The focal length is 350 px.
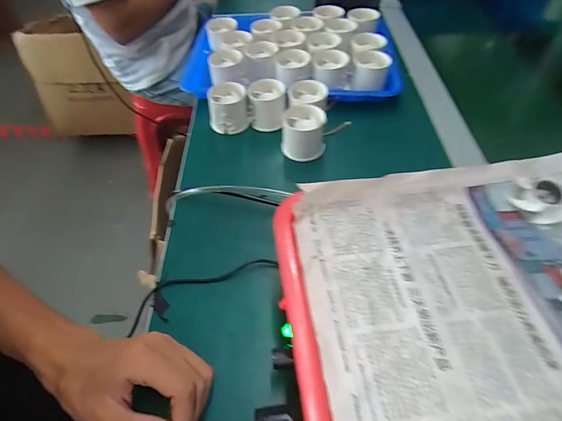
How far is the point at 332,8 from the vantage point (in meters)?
0.63

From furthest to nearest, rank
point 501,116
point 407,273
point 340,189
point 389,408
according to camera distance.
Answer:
point 501,116
point 340,189
point 407,273
point 389,408

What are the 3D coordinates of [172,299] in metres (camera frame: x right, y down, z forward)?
(-0.109, 0.089, 0.345)

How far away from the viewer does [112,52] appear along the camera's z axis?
0.88m

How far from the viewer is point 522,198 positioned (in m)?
0.31

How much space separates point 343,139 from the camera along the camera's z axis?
1.668 ft

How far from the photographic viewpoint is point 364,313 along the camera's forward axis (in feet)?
0.83

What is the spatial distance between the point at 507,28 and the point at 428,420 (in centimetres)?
104.2

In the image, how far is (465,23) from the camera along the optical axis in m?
0.91

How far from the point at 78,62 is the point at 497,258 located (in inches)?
58.43

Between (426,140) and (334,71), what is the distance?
171 millimetres

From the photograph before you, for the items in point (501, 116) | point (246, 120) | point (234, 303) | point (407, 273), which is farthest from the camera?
point (501, 116)

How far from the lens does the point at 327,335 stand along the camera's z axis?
0.24m

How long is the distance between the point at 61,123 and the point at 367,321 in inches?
64.51

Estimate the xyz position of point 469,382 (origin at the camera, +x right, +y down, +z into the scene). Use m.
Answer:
(0.114, 0.105, 0.225)

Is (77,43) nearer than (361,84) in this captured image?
No

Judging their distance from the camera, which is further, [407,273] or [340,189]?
[340,189]

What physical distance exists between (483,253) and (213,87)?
1.295ft

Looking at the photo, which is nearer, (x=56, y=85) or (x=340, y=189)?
(x=340, y=189)

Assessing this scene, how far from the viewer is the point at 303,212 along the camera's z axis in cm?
30.0

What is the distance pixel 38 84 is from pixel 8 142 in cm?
56.2

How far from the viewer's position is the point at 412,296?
0.26 meters

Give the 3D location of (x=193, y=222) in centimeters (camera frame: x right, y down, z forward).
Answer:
(-10.5, 1.4, 41.4)
